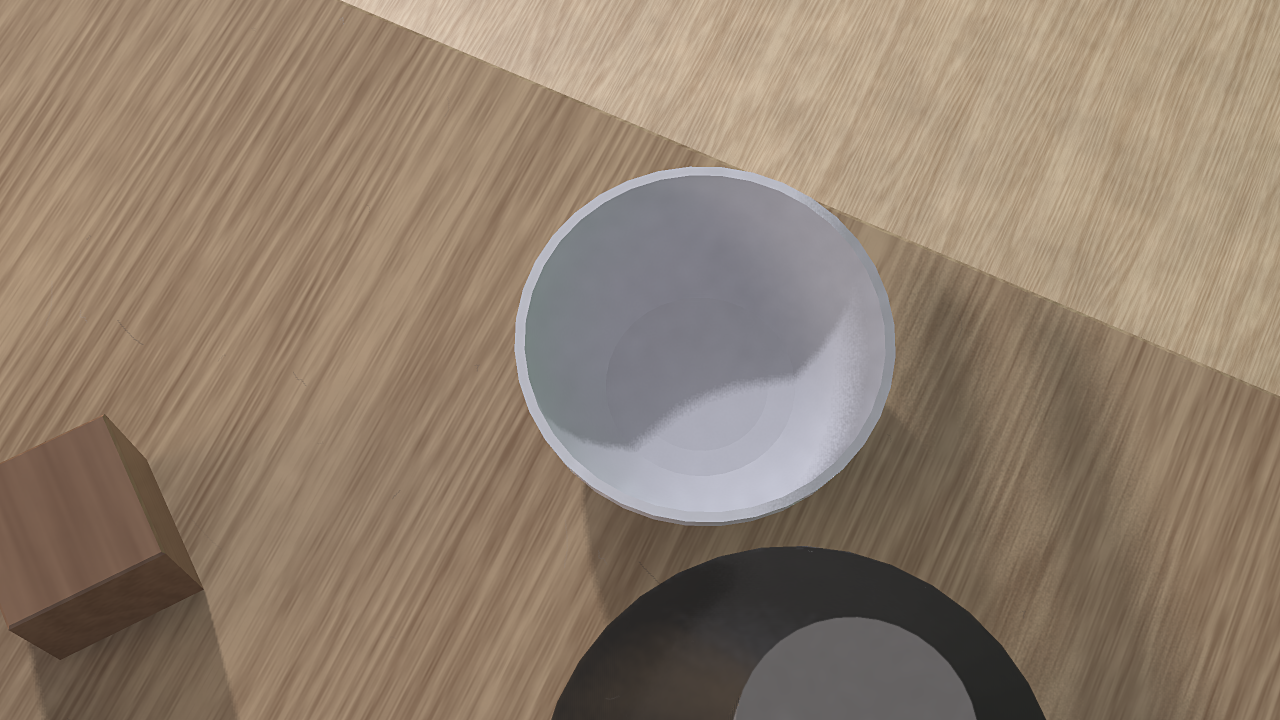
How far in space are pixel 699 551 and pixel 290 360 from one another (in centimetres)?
14.7

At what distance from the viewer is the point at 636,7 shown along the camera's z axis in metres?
1.567

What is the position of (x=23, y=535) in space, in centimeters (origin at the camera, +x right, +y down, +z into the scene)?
(-17.6, 5.0, 49.1)

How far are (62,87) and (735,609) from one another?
0.413m

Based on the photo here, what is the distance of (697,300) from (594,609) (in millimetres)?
106

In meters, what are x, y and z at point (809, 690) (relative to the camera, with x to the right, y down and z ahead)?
(0.021, 0.041, 0.213)

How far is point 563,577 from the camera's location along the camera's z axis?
21.05 inches

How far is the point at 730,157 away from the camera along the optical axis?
4.969 feet

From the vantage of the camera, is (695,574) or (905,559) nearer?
(695,574)

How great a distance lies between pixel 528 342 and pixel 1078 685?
0.196 metres

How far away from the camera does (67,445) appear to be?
0.500 m

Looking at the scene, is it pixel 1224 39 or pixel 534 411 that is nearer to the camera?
pixel 534 411

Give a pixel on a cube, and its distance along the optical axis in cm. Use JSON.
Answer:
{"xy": [86, 541], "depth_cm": 49.0}

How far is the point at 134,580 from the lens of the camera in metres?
0.496

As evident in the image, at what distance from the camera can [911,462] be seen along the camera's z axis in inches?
21.56

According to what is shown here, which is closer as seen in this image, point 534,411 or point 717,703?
point 717,703

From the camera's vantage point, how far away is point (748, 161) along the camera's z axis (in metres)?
1.513

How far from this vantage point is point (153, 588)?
0.510m
